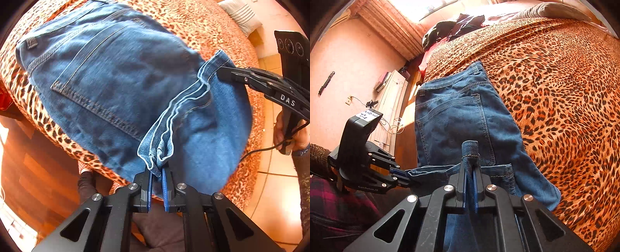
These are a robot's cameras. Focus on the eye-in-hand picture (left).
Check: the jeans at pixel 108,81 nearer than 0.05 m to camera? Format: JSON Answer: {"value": false}
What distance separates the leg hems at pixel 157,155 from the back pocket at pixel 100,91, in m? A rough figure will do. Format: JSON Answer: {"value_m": 0.08}
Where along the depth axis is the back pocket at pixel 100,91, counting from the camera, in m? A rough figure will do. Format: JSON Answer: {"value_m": 0.11}
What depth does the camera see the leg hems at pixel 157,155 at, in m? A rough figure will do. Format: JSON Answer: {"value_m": 0.10}
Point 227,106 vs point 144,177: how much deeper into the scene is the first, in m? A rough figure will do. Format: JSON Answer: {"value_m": 0.07}
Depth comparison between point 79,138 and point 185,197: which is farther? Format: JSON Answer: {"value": "point 79,138"}
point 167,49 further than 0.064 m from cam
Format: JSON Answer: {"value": true}
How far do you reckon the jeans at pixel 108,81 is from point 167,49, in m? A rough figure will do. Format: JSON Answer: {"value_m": 0.09}
